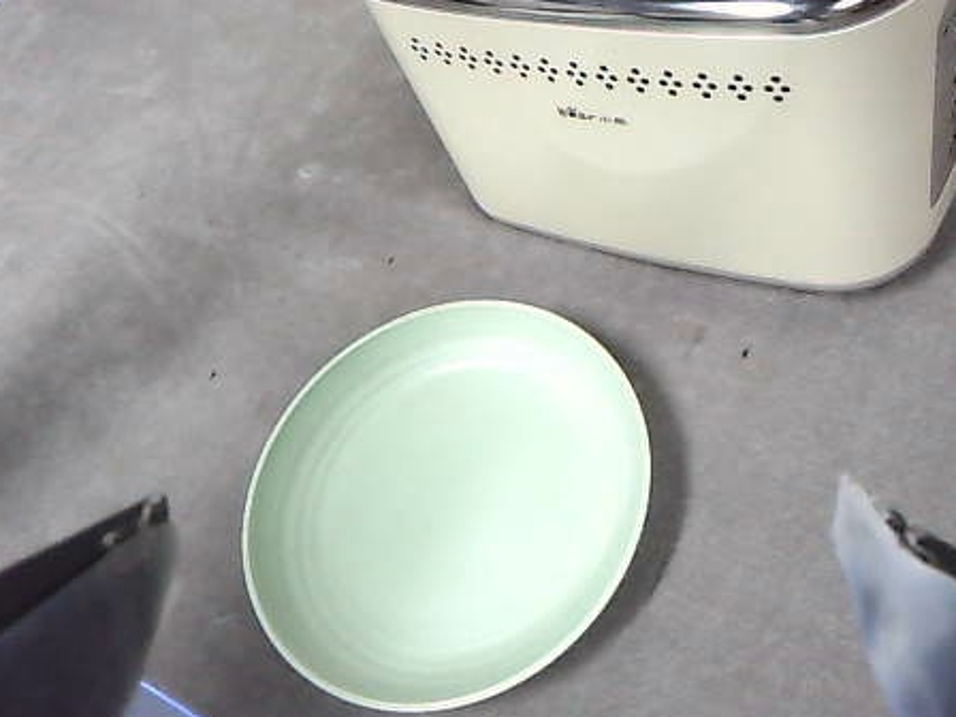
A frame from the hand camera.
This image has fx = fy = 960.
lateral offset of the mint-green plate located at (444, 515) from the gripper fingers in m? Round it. 0.03 metres left
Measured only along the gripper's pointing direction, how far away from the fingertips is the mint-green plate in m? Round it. 0.28 metres
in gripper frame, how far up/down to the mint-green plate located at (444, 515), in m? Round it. 0.17 metres down
